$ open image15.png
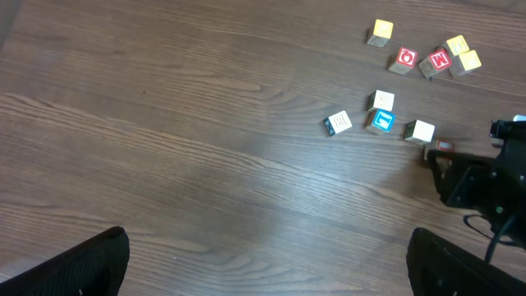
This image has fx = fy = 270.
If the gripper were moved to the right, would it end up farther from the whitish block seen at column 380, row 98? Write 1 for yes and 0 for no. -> 0
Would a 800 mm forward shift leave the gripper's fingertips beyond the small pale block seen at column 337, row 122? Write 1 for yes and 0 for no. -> 1
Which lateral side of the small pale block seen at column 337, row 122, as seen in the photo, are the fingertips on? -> left
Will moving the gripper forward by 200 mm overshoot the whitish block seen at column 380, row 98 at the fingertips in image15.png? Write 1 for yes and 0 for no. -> 0
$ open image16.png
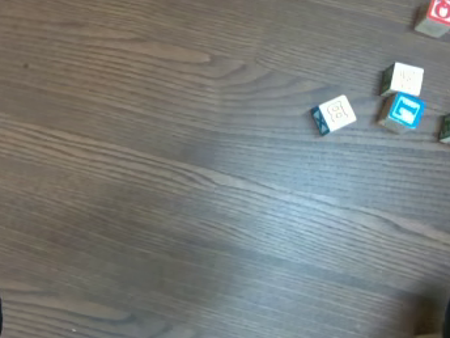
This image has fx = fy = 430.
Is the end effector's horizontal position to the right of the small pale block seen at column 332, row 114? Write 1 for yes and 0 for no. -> 0
